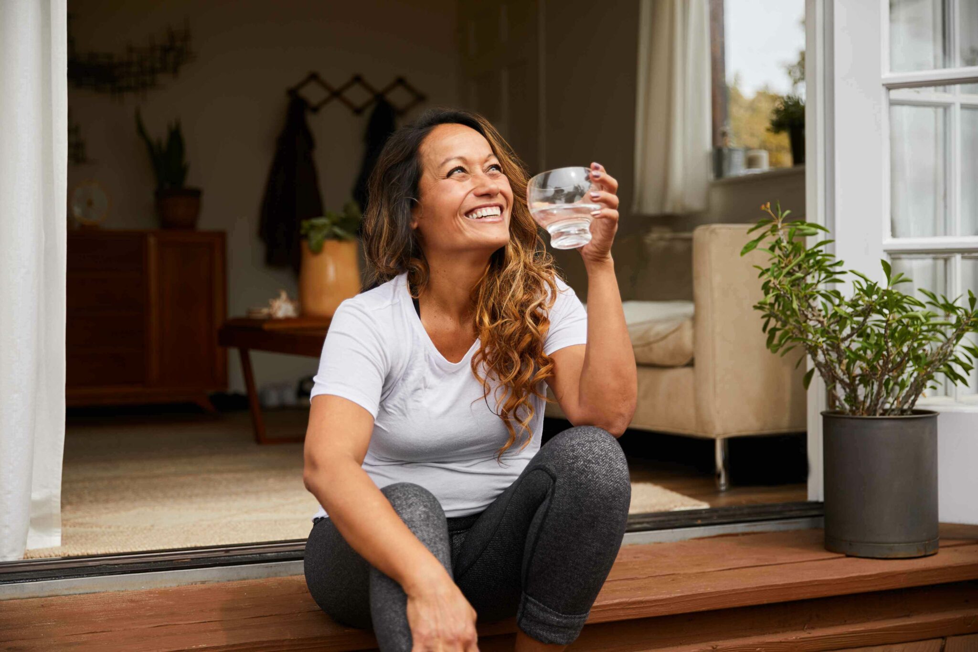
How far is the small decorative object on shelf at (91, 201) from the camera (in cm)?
532.4
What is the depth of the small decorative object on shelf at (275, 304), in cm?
390.0
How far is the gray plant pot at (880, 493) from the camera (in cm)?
204.7
